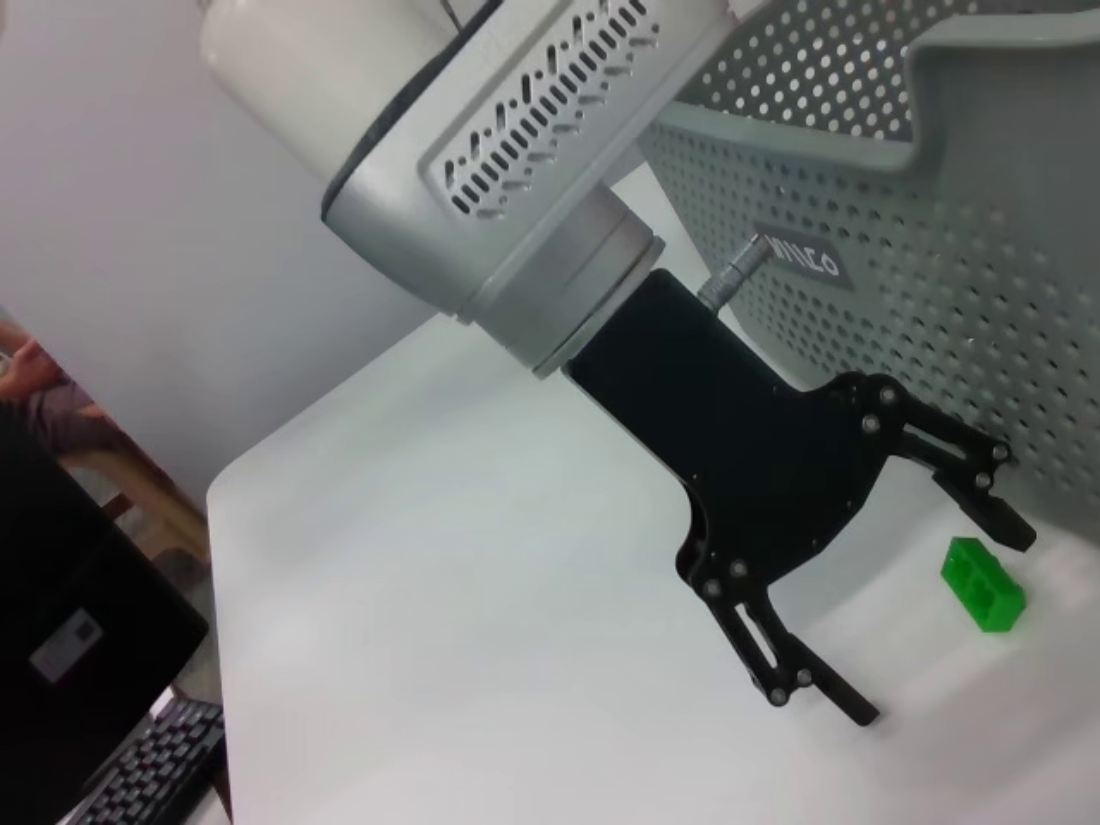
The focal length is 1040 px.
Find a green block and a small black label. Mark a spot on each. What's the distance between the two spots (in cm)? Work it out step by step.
Green block: at (975, 576), depth ≈ 34.3 cm
Small black label: at (808, 256), depth ≈ 36.5 cm
Difference across the image ≈ 11.9 cm
Depth difference = 36.5 − 34.3 = 2.2 cm
Total distance = √(difference across the image² + depth difference²) = √(11.9² + 2.2²) = 12.1 cm
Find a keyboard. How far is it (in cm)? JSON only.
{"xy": [158, 781], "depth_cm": 82.6}
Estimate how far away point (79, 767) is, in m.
0.763
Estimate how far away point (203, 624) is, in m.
0.839
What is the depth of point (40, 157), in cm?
72.4
